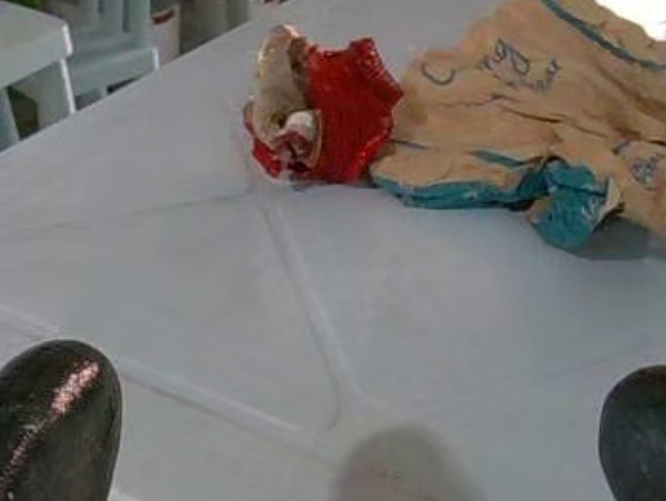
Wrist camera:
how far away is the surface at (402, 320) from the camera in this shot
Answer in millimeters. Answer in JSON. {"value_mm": 218}
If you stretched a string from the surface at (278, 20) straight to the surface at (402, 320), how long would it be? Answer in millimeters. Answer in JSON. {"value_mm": 258}
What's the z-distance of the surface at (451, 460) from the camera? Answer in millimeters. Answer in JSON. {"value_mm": 177}
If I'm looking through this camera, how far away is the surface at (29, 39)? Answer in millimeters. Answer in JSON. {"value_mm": 1117}
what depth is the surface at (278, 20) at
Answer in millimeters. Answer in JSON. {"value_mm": 428}
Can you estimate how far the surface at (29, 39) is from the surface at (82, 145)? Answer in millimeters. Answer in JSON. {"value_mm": 926}
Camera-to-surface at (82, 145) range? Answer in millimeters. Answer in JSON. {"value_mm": 294}
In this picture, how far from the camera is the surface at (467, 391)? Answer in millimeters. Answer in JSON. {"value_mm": 196}
